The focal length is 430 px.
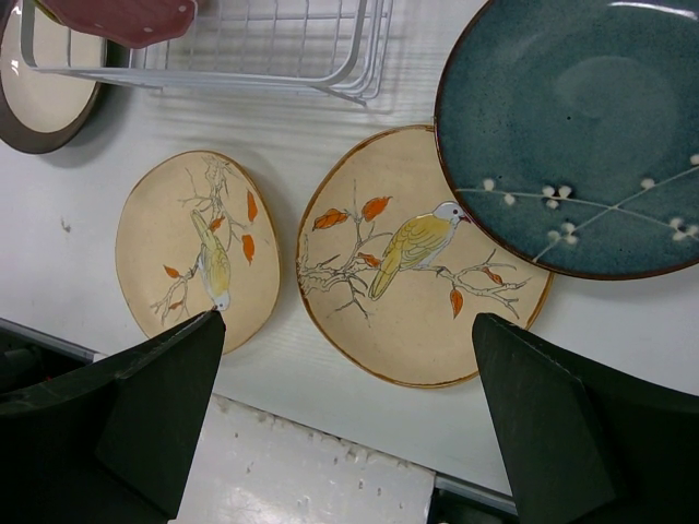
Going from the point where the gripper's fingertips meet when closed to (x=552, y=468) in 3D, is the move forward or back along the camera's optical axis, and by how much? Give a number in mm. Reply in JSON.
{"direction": "back", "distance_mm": 58}

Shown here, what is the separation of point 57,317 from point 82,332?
48 millimetres

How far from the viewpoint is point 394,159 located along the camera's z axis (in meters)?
0.343

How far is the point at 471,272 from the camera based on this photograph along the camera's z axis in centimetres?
33.1

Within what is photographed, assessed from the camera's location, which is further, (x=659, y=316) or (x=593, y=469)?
(x=659, y=316)

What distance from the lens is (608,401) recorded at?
7.2 cm

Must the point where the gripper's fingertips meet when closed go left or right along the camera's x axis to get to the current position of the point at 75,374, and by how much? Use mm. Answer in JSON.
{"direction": "left", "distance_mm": 57}

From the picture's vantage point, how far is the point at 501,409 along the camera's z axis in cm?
12.0

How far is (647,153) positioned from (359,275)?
22.0cm

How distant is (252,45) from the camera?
0.404 meters

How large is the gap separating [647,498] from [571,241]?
238 mm

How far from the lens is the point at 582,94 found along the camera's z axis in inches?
11.18

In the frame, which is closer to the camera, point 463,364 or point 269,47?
point 463,364

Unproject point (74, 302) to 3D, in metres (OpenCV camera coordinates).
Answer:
(-0.330, 0.052, 0.518)

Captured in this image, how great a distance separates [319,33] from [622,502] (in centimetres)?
39.7

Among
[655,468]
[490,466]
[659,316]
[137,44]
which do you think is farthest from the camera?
[137,44]

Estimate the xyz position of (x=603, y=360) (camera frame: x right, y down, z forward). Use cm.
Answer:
(18.6, 7.3, 30.7)

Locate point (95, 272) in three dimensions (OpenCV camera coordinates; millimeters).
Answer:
(-294, 14, 501)

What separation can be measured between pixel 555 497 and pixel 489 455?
28.2 cm

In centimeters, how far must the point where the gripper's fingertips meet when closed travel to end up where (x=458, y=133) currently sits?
19.4

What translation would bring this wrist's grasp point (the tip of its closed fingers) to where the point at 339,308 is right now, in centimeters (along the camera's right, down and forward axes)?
(-0.6, 2.1, 22.0)

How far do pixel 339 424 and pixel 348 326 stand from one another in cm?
9.7

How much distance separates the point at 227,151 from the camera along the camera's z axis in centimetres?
42.1

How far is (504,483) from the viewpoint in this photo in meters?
0.337

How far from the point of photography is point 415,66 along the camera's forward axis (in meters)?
0.348

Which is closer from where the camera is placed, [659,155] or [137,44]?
[659,155]

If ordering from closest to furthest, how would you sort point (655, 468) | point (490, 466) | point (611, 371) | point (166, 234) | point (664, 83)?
1. point (655, 468)
2. point (611, 371)
3. point (664, 83)
4. point (490, 466)
5. point (166, 234)
